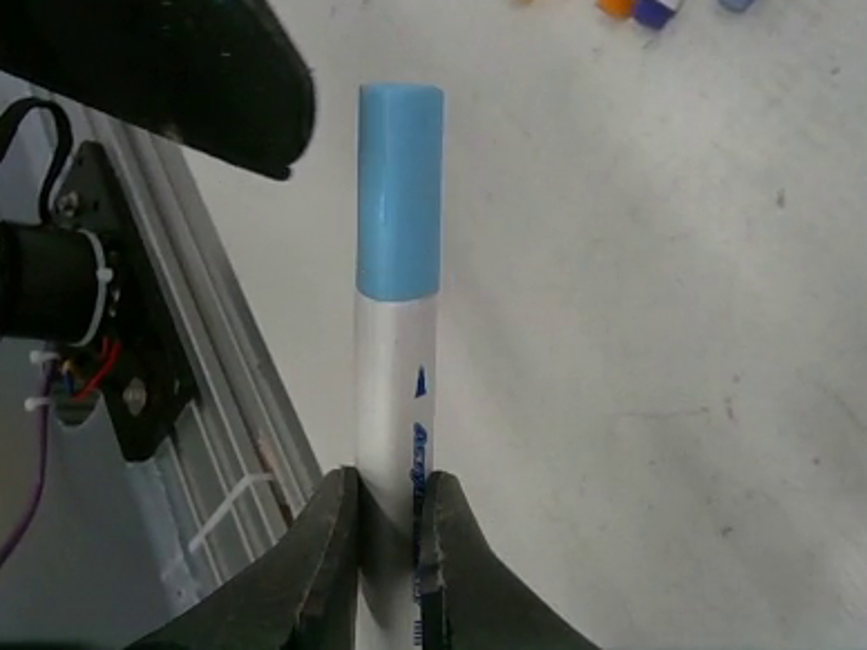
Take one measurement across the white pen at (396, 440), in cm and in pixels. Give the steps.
Physical size ≈ 1.2 cm
Opposite edges: (357, 440), (431, 441)
Size in pixels = √((431 − 357)² + (441 − 440)²) = 74 px
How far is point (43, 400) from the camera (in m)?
0.550
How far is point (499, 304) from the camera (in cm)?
30.0
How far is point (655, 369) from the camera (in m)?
0.257
